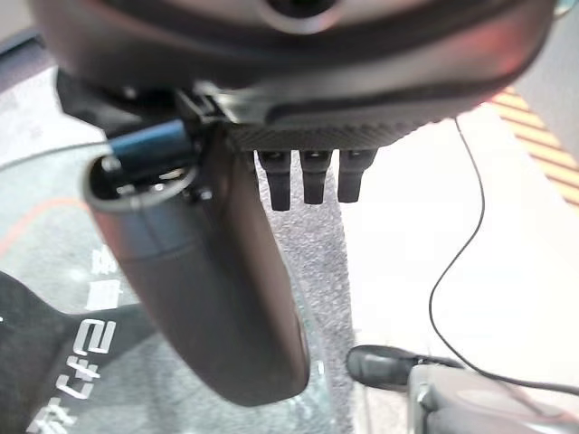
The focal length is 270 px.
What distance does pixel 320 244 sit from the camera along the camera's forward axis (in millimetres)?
608

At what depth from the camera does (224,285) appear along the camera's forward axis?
0.204 feet

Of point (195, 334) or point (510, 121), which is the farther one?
point (510, 121)

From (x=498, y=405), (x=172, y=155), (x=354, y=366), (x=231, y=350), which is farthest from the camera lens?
(x=354, y=366)

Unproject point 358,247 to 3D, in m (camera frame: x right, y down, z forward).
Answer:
(0.155, 0.050, 0.595)

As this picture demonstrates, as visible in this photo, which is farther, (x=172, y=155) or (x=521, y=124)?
(x=521, y=124)

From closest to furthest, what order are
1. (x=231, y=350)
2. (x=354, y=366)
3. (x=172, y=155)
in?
(x=172, y=155) < (x=231, y=350) < (x=354, y=366)

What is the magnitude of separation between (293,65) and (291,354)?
8.1cm

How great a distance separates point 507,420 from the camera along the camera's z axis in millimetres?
252

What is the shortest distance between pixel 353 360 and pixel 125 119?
58.0cm

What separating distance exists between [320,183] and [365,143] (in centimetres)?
7.2

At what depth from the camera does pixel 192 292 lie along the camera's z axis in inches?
2.37

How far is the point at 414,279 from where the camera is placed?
1.859 feet

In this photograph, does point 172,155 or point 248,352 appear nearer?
point 172,155

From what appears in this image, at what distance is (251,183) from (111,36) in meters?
0.037

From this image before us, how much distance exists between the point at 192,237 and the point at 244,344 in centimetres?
3.6

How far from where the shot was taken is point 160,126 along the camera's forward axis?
49 mm

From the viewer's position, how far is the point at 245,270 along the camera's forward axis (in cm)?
6.5

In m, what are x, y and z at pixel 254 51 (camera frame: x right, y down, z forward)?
(-0.005, -0.026, 0.041)

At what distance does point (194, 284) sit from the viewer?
5.9 centimetres

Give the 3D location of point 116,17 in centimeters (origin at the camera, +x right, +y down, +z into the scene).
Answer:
(-2.3, -2.8, 3.6)

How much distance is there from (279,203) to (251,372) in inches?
3.42

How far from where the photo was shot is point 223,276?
0.200ft
